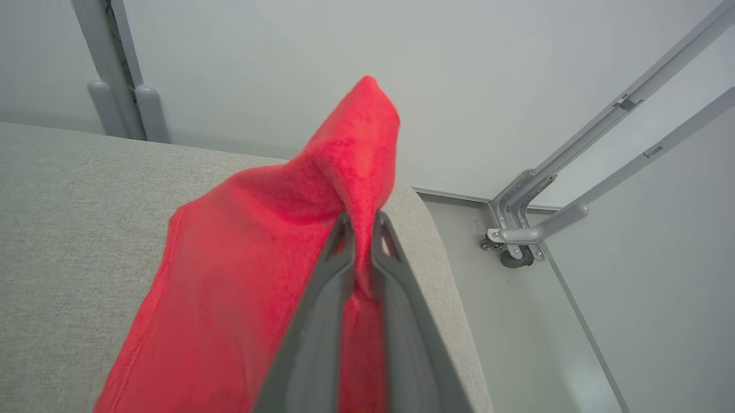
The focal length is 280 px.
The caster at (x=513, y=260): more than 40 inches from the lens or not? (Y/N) N
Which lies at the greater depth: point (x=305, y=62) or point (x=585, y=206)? Point (x=585, y=206)
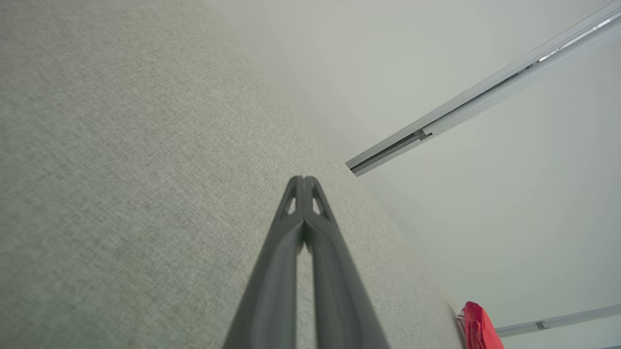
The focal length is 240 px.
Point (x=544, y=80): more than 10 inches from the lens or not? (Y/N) Y
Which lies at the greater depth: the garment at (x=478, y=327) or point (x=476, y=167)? Point (x=476, y=167)
